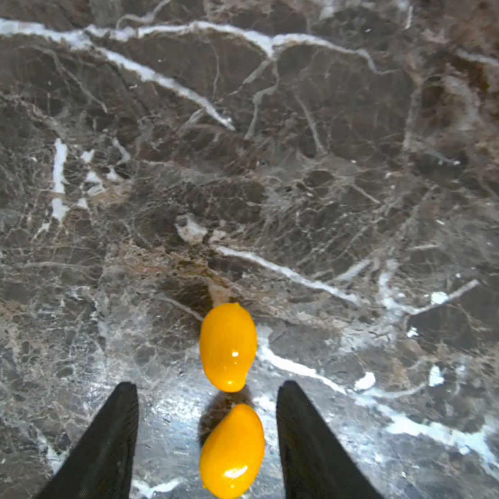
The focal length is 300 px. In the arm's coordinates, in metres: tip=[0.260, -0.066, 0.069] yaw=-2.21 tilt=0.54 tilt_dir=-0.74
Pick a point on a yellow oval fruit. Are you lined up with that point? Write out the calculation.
Yellow oval fruit: pixel (228, 332)
Going straight down, the gripper lands at: (196, 352)
Gap right in the picture ~ 0.014 m
Gap up in the picture ~ 0.009 m
Picture right, in the arm's axes = (cos(yaw), sin(yaw)) = (cos(-2.21), sin(-2.21)) = (-0.597, -0.803)
Picture up, in the arm's axes = (-sin(yaw), cos(yaw)) = (0.803, -0.597)
Move = gap right * picture right + gap up * picture up = 0.014 * (-0.597, -0.803) + 0.009 * (0.803, -0.597) = (-0.001, -0.017) m
Goal = tip + move = (0.260, -0.066) + (-0.001, -0.017) = (0.259, -0.083) m
Distance to move = sqrt((-0.001)**2 + (-0.017)**2) = 0.017 m
Lined up (within 0.02 m)? 0.017 < 0.02, so yes
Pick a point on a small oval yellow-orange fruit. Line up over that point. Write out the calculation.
Small oval yellow-orange fruit: pixel (231, 455)
Going straight down, the gripper lands at: (196, 352)
Gap right in the picture ~ 0.016 m
Gap up in the picture ~ -0.042 m
Picture right, in the arm's axes = (cos(yaw), sin(yaw)) = (cos(-2.21), sin(-2.21)) = (-0.597, -0.803)
Picture up, in the arm's axes = (-sin(yaw), cos(yaw)) = (0.803, -0.597)
Move = gap right * picture right + gap up * picture up = 0.016 * (-0.597, -0.803) + (-0.042) * (0.803, -0.597) = (-0.043, 0.012) m
Goal = tip + move = (0.260, -0.066) + (-0.043, 0.012) = (0.217, -0.054) m
Distance to move = sqrt((-0.043)**2 + 0.012**2) = 0.045 m
Lined up to begin with (within 0.02 m)? 0.045 >= 0.02, so no
